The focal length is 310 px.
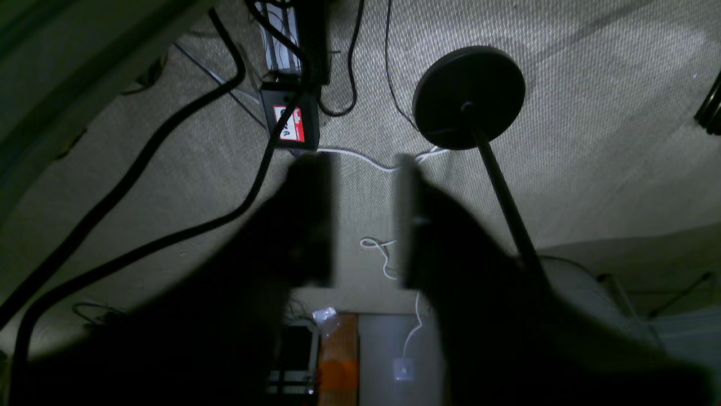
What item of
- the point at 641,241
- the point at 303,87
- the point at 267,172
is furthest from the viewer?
the point at 641,241

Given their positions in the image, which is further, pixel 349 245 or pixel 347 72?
pixel 349 245

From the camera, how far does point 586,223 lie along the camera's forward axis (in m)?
0.95

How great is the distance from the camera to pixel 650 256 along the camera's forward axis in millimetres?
1089

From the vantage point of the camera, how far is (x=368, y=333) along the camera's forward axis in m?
1.40

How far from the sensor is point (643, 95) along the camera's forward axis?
637 mm

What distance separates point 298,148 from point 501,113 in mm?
434

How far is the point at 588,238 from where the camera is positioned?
101.1 cm

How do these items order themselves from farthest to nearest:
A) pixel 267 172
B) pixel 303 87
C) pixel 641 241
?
pixel 641 241 > pixel 267 172 > pixel 303 87

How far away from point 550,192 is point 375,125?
1.752ft

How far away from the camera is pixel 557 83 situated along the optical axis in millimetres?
620

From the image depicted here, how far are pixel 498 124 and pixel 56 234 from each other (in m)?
1.34

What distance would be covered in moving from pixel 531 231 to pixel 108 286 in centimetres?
154.2

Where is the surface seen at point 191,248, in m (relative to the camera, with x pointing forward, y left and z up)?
(1.011, 0.557, -0.147)

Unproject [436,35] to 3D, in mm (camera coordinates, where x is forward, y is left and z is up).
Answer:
(556, -136, 303)

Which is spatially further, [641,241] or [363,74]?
[641,241]

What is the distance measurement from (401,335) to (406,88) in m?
1.13

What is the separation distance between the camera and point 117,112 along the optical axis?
2.150ft

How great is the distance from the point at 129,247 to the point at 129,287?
0.885 ft

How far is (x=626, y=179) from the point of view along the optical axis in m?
0.81

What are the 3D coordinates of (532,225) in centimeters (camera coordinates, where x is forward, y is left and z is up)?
(96.5, -53.4, -7.0)

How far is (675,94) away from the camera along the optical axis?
63.4cm
